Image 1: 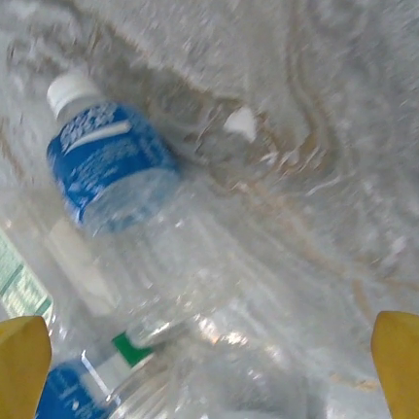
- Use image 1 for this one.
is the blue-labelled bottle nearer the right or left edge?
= left
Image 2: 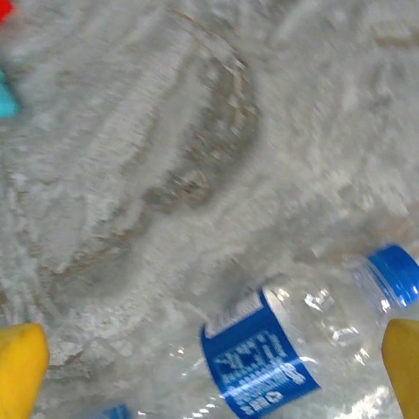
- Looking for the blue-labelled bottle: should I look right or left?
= right
